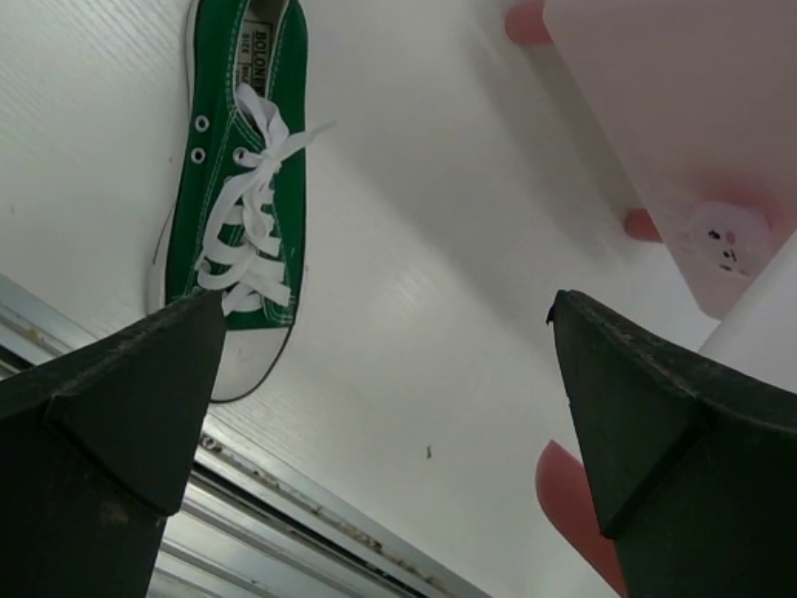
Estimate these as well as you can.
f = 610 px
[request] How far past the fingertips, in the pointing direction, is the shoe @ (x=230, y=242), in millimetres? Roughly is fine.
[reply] Around 114 millimetres to go.
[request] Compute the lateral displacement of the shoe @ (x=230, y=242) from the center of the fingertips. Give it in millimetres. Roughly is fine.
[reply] Approximately 88 millimetres to the left.
